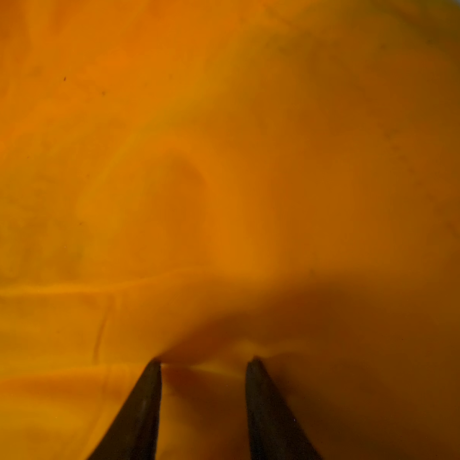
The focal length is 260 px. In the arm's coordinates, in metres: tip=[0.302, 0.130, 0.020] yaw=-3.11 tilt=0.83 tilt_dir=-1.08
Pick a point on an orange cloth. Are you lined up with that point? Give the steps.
Orange cloth: at (204, 184)
Spot straight below the gripper: (207, 370)
Gap right in the image ≈ 0.005 m
Gap up in the image ≈ 0.065 m
Image right, in the arm's axes = (cos(yaw), sin(yaw)) = (cos(-3.11), sin(-3.11)) = (-1.000, -0.032)
Image up, in the arm's axes = (-sin(yaw), cos(yaw)) = (0.032, -1.000)
Move = gap right * image right + gap up * image up = 0.005 * (-1.000, -0.032) + 0.065 * (0.032, -1.000) = (-0.003, -0.065) m
Target = tip + move = (0.302, 0.130) + (-0.003, -0.065) = (0.299, 0.065) m
Length of the move = sqrt((-0.003)^2 + (-0.065)^2) = 0.065 m
Lined up (within 0.02 m)? 0.065 >= 0.02, so no
